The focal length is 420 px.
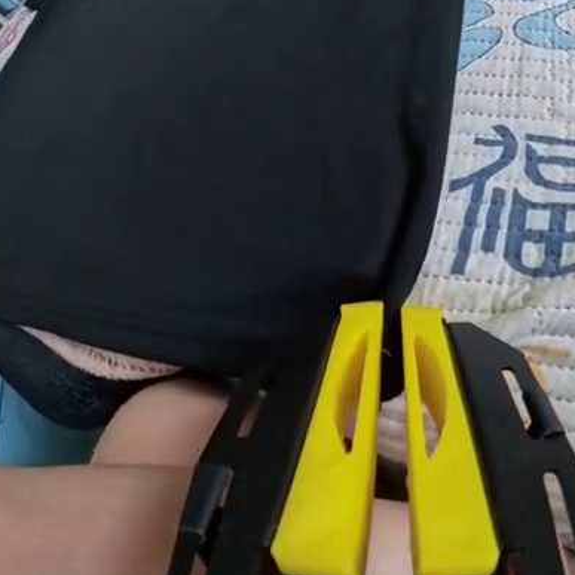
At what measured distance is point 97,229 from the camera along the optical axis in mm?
334

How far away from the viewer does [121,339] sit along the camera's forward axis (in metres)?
0.28

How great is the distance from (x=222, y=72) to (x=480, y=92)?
204 millimetres

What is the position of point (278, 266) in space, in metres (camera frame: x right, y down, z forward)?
(-0.006, -0.013, 0.252)

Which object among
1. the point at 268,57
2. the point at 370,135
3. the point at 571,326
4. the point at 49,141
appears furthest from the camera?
the point at 49,141

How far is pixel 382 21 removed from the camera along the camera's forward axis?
27.6 centimetres

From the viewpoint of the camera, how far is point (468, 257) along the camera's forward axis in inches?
8.79

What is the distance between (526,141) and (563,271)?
0.10m

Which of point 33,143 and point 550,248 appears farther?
point 33,143

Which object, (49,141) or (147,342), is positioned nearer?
(147,342)

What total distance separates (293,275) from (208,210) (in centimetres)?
8.3

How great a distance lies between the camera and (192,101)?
13.01 inches

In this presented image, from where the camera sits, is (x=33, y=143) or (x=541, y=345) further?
(x=33, y=143)

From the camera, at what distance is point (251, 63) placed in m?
0.32

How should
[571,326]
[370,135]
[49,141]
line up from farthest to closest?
[49,141]
[370,135]
[571,326]

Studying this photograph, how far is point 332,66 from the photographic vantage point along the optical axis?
0.28 meters

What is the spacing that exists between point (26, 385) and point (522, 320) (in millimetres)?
414

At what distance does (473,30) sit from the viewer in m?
0.28

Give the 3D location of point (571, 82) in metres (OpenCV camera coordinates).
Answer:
(0.190, -0.152, 0.231)

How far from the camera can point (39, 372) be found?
0.34 metres

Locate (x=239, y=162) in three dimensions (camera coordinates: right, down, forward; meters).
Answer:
(-0.034, -0.085, 0.286)

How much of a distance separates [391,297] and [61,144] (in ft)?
1.27

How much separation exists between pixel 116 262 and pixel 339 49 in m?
0.22
